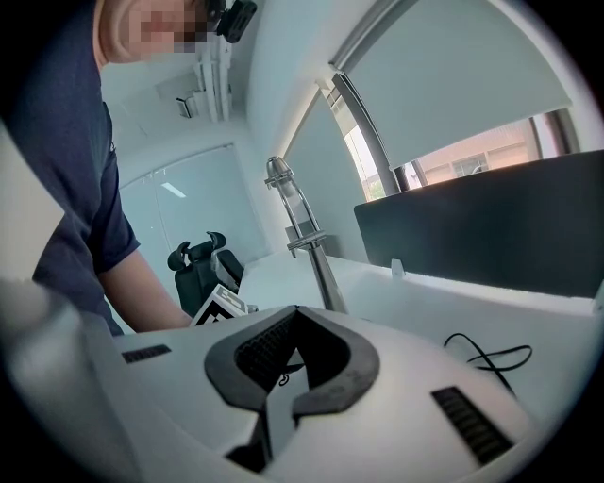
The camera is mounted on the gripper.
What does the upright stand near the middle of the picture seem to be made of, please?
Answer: It seems to be made of shiny, silvery metal.
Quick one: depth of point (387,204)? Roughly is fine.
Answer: 14 in
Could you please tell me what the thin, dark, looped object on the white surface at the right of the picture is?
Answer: A black cable
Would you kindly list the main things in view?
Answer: In view are a person in a dark blue top, a black chair, a metal stand, a white table, a dark partition panel, a black cable, windows with blinds, and the black jaws of a gripper.
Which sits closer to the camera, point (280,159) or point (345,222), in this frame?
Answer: point (280,159)
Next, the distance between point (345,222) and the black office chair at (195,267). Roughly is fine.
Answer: 37 in
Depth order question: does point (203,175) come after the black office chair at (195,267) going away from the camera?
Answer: yep
